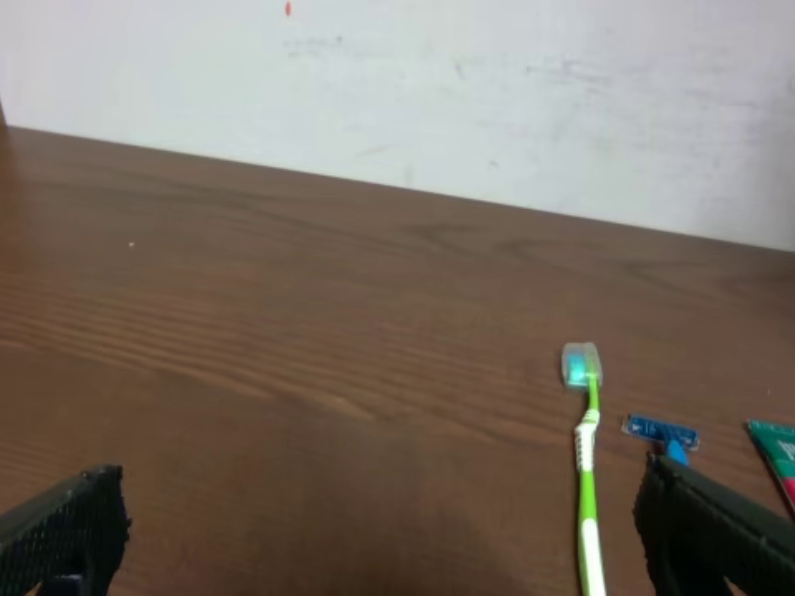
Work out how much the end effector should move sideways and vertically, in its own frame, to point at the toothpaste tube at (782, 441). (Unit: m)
0.247 metres to the right / 0.145 metres down
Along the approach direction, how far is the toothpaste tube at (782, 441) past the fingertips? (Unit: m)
0.180 metres
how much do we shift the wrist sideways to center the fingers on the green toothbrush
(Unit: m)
0.140 metres to the right
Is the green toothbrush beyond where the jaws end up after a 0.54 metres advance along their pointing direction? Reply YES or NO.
NO
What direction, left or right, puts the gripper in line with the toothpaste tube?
right
